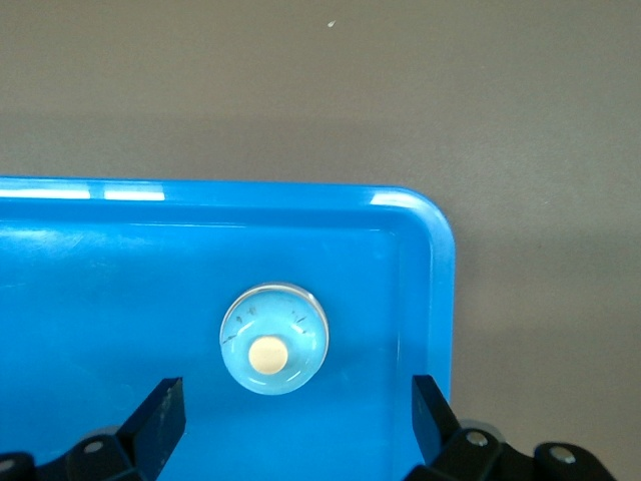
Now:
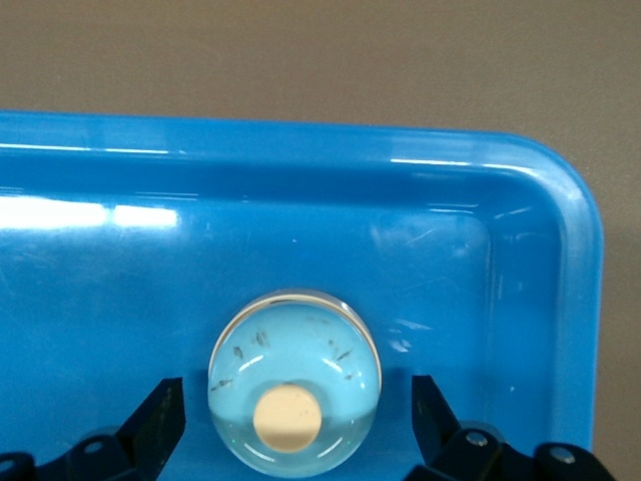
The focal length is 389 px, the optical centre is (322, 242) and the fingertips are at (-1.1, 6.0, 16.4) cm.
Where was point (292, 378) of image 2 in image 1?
[271, 333]
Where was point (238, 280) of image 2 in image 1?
[237, 276]
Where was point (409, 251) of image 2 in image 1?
[345, 255]
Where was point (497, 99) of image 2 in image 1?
[404, 156]
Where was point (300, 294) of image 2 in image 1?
[277, 284]
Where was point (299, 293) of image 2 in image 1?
[276, 284]
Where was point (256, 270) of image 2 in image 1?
[249, 270]
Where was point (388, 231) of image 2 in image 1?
[332, 243]
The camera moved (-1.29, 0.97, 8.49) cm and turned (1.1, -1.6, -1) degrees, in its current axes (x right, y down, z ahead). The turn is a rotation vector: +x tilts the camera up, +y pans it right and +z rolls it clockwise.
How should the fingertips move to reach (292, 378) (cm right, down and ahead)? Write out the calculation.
Same point in image 1: (271, 333)
Lens distortion: small
Corrected for the turn = (271, 333) rotated by (-1.1, 1.6, 1) degrees = (280, 340)
Parallax in y = 340 - 378 = -38 px
Pixels from centre = 340 - 242 = 98 px
Depth = (focal length × move down - pixels from centre × move ahead) / parallax = (389 × 0.97 - 98 × 8.49) / (-38) = (377.33 - 832.02) / (-38) = -454.69 / (-38) = 12.0 cm
Right of the camera = (x - centre x) × depth / focal length = (292 - 322) × 12.0 / 389 = -0.9 cm
Down from the camera = (y - centre y) × depth / focal length = (378 - 242) × 12.0 / 389 = 4.2 cm
Offset = (right, down, depth) - fingertips = (-0.9, 4.2, 12.0) - (-1.1, 6.0, 16.4) = (0.2, -1.8, -4.4) cm
Is that point where the fingertips would close? no
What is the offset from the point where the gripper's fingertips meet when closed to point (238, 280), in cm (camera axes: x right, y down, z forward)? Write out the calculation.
Same point in image 1: (237, 276)
Lens distortion: small, but there's too little parallax to triangulate reliably
Depth by eye ≈ 15.4 cm
Right of the camera = (x - centre x) × depth / focal length = (238 - 322) × 15.4 / 389 = -3.3 cm
Down from the camera = (y - centre y) × depth / focal length = (280 - 242) × 15.4 / 389 = 1.5 cm
Offset = (right, down, depth) - fingertips = (-3.3, 1.5, 15.4) - (-1.1, 6.0, 16.4) = (-2.2, -4.5, -1.0) cm
Is that point where the fingertips would close? no
